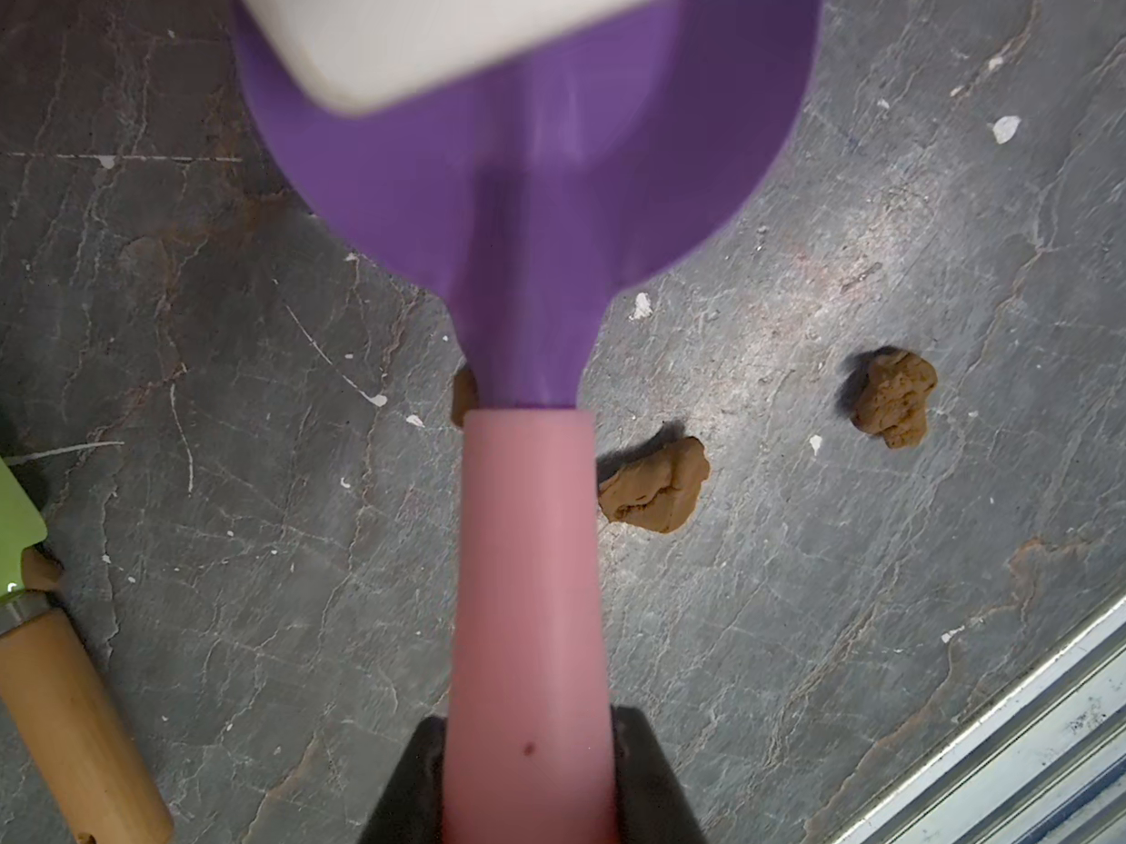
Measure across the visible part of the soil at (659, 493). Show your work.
Physical size ≈ 2.4 cm
Edges: (642, 456), (676, 529)
Apparent size = √((676 − 642)² + (529 − 456)²) = 81 px
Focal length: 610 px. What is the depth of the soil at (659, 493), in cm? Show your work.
Distance = focal length × physical size / apparent size = 610 × 2.4 / 81 = 18.1 cm
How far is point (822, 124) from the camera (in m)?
0.17
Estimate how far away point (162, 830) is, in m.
0.20
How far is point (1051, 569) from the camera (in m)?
0.21
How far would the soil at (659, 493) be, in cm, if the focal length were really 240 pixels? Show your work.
Distance = focal length × physical size / apparent size = 240 × 2.4 / 81 = 7.1 cm
